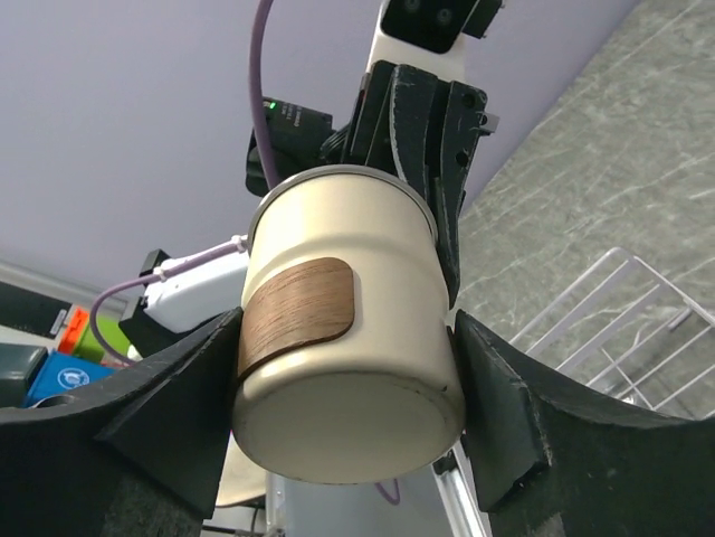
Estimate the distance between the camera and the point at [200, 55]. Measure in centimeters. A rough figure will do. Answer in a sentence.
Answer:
The image puts the point at [200, 55] at a depth of 60 centimetres.
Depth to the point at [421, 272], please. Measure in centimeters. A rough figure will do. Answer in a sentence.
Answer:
The distance between the camera and the point at [421, 272] comes out to 13 centimetres.
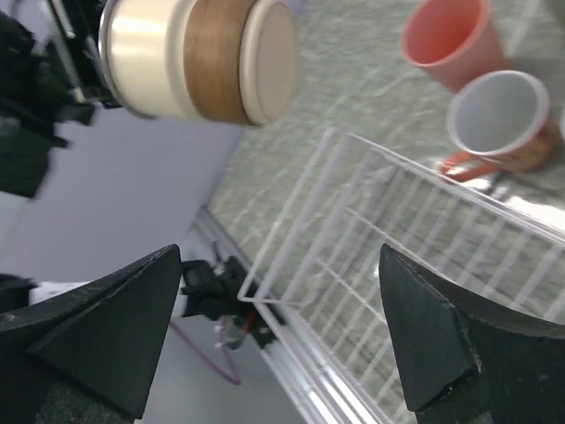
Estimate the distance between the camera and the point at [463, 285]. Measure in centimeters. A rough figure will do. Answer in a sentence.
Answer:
The image puts the point at [463, 285] at a depth of 41 centimetres.
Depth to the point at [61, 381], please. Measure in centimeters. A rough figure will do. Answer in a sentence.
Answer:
The distance between the camera and the point at [61, 381] comes out to 7 centimetres.
